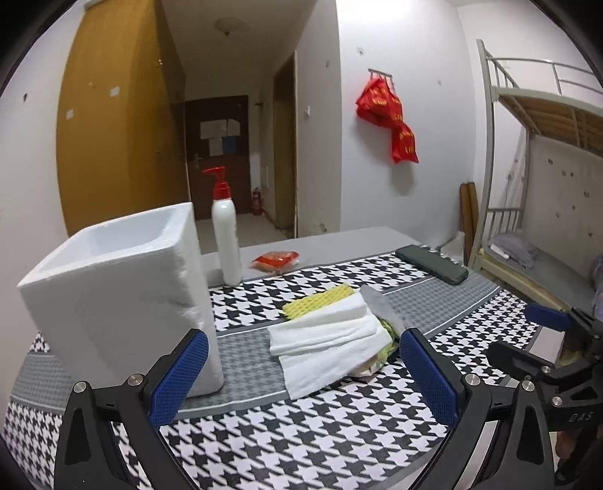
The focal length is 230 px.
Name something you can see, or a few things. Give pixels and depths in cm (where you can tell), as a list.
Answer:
- white foam box (124, 302): 12.9 cm
- yellow foam net sleeve (319, 302)

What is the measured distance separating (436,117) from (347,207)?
1.139 metres

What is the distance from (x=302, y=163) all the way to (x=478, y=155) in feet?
5.912

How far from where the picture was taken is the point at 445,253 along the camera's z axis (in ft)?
5.619

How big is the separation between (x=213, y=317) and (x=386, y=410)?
0.814 ft

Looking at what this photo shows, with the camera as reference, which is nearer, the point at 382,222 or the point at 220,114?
the point at 382,222

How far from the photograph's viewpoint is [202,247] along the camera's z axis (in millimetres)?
2539

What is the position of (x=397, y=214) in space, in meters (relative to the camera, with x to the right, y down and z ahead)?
(0.707, -0.360, 1.611)

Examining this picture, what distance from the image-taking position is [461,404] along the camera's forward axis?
0.055m

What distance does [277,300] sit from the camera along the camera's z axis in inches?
13.78

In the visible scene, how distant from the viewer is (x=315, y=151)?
1.605m

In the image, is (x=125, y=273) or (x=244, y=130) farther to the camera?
(x=244, y=130)

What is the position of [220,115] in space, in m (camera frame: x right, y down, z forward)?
(-1.307, -2.332, 2.970)

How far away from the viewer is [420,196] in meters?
1.625

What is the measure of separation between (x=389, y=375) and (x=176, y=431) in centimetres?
22.5

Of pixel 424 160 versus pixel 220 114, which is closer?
pixel 424 160

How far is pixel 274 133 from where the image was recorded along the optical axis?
2.454 m

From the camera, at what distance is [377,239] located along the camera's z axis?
58.0 centimetres
